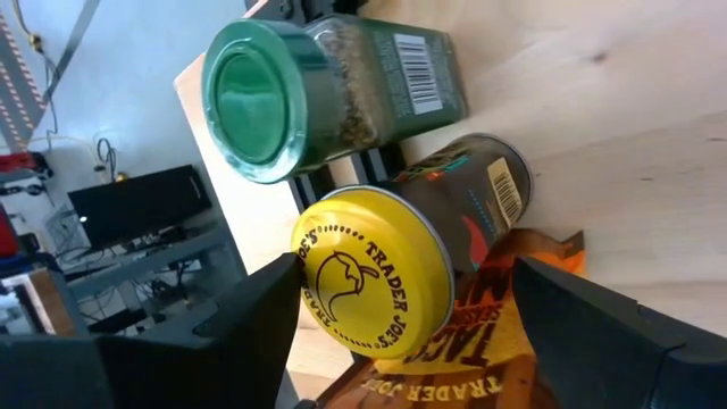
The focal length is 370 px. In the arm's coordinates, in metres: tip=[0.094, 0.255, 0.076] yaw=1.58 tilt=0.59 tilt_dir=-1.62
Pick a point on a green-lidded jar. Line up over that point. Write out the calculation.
Green-lidded jar: at (307, 97)
Going straight down, the gripper lands at: (400, 272)
Offset right in the picture ≈ -0.019 m
Offset up in the picture ≈ 0.051 m
Picture right, in the arm's axes = (cos(yaw), sin(yaw)) = (cos(1.58), sin(1.58)) = (-0.009, 1.000)
Picture up, in the arm's axes = (-sin(yaw), cos(yaw)) = (-1.000, -0.009)
Move = offset right * picture right + offset up * picture up = -0.019 * (-0.009, 1.000) + 0.051 * (-1.000, -0.009) = (-0.051, -0.019) m
Target = tip + move = (0.094, 0.255) + (-0.051, -0.019) = (0.043, 0.236) m
Distance to move = sqrt((-0.051)^2 + (-0.019)^2) = 0.054 m
Already lined up (within 0.02 m)? 0.054 >= 0.02, so no
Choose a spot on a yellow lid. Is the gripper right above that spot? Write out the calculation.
Yellow lid: at (375, 273)
Going straight down, the gripper lands at: (400, 272)
Offset right in the picture ≈ 0.004 m
Offset up in the picture ≈ 0.010 m
Picture right, in the arm's axes = (cos(yaw), sin(yaw)) = (cos(1.58), sin(1.58)) = (-0.009, 1.000)
Picture up, in the arm's axes = (-sin(yaw), cos(yaw)) = (-1.000, -0.009)
Move = offset right * picture right + offset up * picture up = 0.004 * (-0.009, 1.000) + 0.010 * (-1.000, -0.009) = (-0.010, 0.004) m
Target = tip + move = (0.094, 0.255) + (-0.010, 0.004) = (0.084, 0.259) m
Distance to move = sqrt((-0.010)^2 + 0.004^2) = 0.011 m
Lined up (within 0.02 m)? 0.011 < 0.02, so yes
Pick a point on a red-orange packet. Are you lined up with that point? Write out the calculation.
Red-orange packet: at (489, 330)
Going straight down, the gripper lands at: (400, 272)
Offset right in the picture ≈ 0.022 m
Offset up in the picture ≈ -0.023 m
Picture right, in the arm's axes = (cos(yaw), sin(yaw)) = (cos(1.58), sin(1.58)) = (-0.009, 1.000)
Picture up, in the arm's axes = (-sin(yaw), cos(yaw)) = (-1.000, -0.009)
Move = offset right * picture right + offset up * picture up = 0.022 * (-0.009, 1.000) + (-0.023) * (-1.000, -0.009) = (0.023, 0.022) m
Target = tip + move = (0.094, 0.255) + (0.023, 0.022) = (0.117, 0.277) m
Distance to move = sqrt(0.023^2 + 0.022^2) = 0.032 m
Lined up (within 0.02 m)? 0.032 >= 0.02, so no
